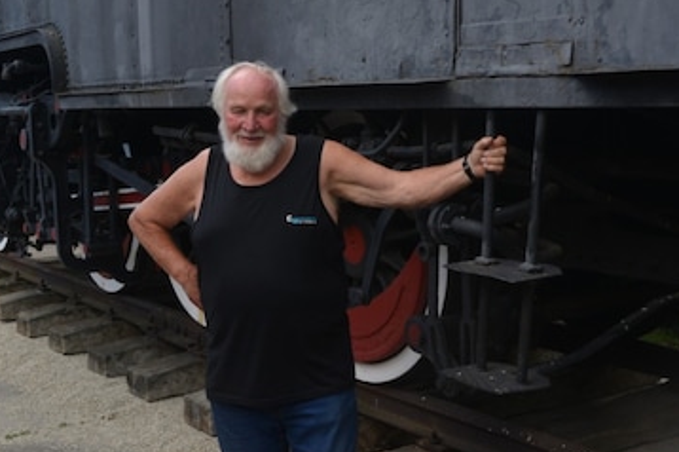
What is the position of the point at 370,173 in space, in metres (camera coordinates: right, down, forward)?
(0.08, -0.14, 3.14)

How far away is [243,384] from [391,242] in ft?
5.49

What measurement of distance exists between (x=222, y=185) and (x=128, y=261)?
4113 millimetres

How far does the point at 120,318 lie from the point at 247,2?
9.69ft

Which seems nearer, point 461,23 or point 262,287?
point 262,287

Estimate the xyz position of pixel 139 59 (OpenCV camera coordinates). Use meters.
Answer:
(-0.94, -0.77, 5.62)

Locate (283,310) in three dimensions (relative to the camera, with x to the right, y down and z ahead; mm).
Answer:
(-144, 219, 3058)

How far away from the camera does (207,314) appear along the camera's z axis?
10.5 feet

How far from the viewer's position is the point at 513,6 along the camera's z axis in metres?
3.38

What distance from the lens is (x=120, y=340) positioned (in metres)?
6.62

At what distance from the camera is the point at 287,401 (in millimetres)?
3111

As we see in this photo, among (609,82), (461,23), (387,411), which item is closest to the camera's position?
(609,82)

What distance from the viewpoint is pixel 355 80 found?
4.00 meters

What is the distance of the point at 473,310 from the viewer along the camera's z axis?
3.92 m

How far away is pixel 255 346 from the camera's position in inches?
122

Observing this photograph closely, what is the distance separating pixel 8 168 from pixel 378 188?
216 inches

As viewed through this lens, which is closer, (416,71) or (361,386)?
(416,71)

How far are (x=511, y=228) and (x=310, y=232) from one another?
1028 millimetres

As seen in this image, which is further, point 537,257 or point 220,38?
point 220,38

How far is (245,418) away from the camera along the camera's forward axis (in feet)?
10.4

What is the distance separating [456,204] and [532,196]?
52 centimetres

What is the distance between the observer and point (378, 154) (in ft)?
13.5

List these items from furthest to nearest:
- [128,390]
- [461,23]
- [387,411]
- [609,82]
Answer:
1. [128,390]
2. [387,411]
3. [461,23]
4. [609,82]
